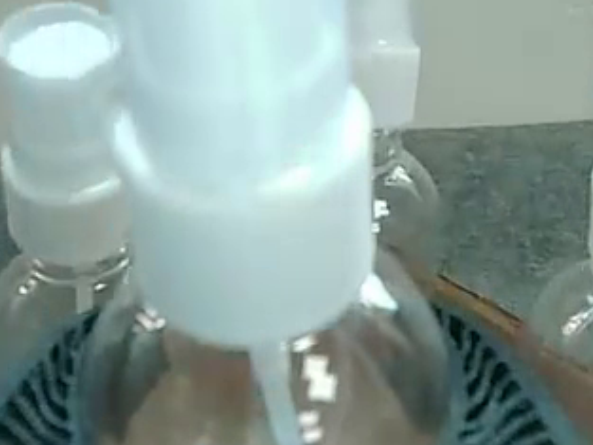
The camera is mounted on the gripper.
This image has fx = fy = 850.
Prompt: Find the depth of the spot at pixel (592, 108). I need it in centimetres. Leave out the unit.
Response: 39.6

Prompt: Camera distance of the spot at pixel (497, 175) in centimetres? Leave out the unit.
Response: 35.9

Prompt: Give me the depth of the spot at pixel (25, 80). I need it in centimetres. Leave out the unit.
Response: 12.4

